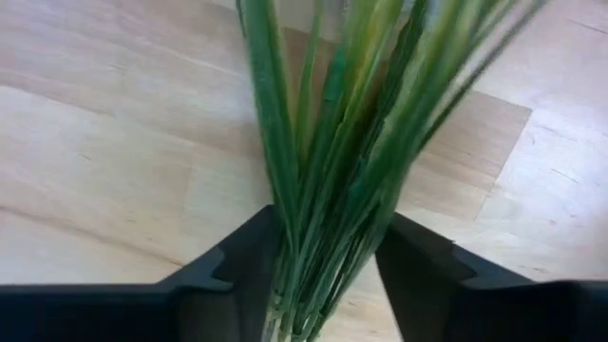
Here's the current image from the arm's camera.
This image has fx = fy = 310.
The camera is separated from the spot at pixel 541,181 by 10.4 centimetres.
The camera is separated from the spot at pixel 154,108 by 10.2 centimetres.
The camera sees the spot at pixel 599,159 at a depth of 10.0 centimetres.
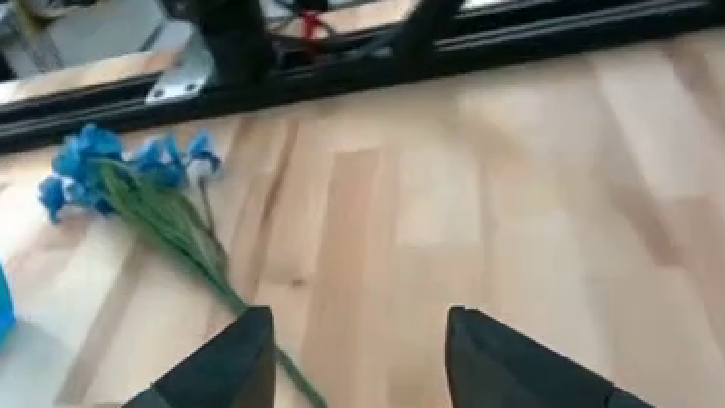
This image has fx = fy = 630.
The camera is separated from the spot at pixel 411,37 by 47.6 centimetres.
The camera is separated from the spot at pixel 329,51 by 52.3 centimetres.
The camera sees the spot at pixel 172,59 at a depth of 61.7 centimetres.
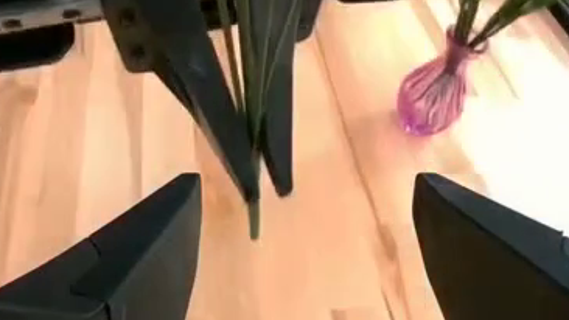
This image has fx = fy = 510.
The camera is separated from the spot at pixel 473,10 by 38.8 centimetres.
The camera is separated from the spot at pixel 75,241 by 36.4 centimetres.
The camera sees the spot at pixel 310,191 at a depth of 42.8 centimetres.
